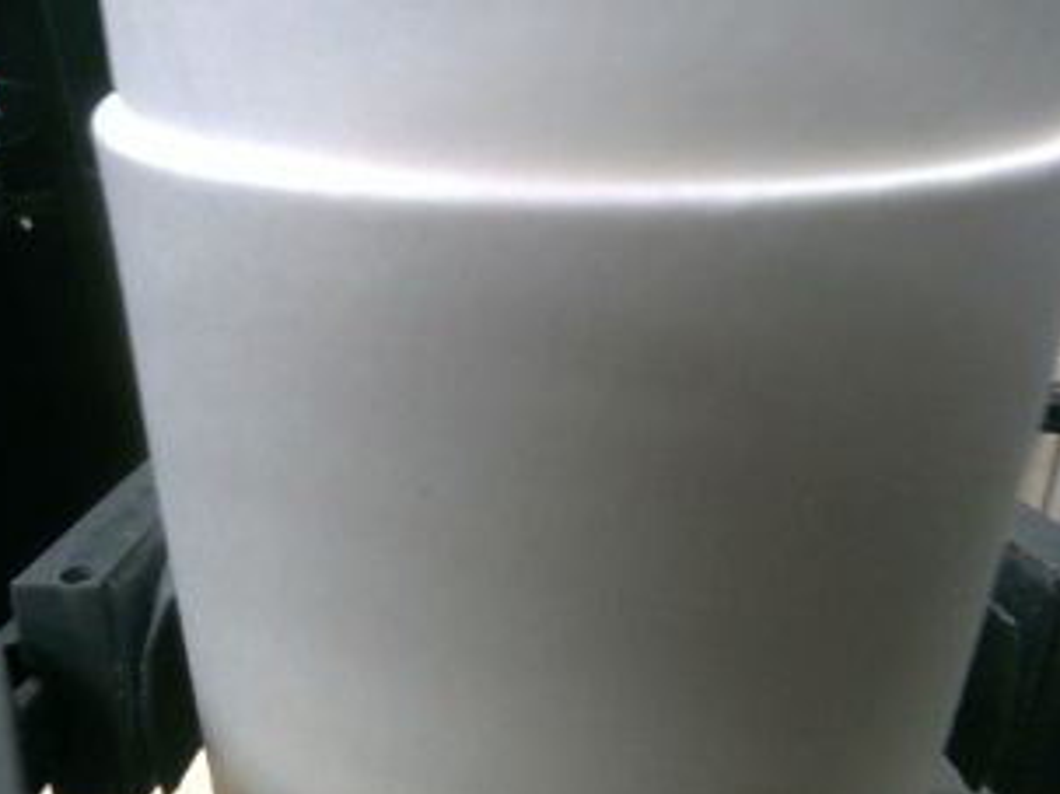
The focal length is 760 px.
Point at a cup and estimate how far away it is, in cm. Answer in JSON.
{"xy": [603, 435], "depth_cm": 4.3}
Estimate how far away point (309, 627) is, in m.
0.05
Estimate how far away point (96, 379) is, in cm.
135.5
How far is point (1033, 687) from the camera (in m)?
0.07
